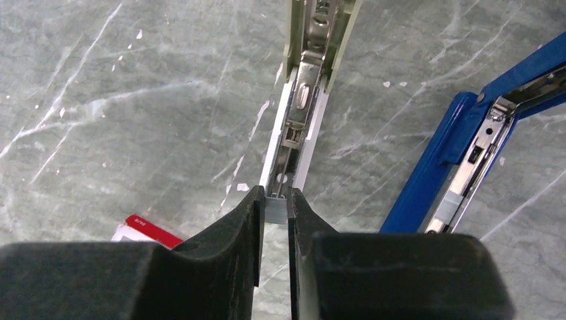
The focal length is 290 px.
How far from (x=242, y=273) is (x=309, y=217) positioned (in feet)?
0.107

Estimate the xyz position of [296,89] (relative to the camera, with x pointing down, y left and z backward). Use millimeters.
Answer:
(-37, -4, -156)

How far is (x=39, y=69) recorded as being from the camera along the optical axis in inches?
8.23

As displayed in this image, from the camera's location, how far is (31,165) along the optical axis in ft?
0.717

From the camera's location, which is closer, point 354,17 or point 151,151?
point 354,17

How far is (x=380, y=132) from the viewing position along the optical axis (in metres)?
0.197

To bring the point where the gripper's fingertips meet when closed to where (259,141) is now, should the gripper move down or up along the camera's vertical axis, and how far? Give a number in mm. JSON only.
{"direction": "up", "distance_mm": 31}

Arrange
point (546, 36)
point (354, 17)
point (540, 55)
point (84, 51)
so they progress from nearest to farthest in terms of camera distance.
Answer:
point (354, 17)
point (540, 55)
point (546, 36)
point (84, 51)

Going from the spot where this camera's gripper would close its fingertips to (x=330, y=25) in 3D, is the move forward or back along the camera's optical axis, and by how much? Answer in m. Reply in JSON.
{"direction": "back", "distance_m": 0.031}

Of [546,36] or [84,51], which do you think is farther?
[84,51]

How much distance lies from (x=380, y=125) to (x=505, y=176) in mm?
91

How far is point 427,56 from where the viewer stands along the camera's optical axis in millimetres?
189

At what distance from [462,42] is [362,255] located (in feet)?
0.671

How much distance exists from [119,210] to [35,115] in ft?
0.308

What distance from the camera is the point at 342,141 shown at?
7.85 inches

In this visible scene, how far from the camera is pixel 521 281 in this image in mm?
202

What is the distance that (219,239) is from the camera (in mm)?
83

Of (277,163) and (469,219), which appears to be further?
(469,219)

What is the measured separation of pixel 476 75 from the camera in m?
0.188

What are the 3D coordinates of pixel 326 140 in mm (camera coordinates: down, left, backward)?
(-13, -26, -200)

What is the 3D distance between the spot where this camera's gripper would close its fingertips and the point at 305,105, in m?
0.051

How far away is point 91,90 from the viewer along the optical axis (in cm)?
20.8

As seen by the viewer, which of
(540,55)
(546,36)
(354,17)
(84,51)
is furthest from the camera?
(84,51)

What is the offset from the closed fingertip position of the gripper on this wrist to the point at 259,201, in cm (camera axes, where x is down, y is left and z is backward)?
(0.0, 0.7, 2.2)

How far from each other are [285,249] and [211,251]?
0.488 feet

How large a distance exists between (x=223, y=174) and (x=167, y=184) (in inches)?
1.70

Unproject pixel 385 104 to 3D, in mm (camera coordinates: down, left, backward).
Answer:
(-37, -65, -194)
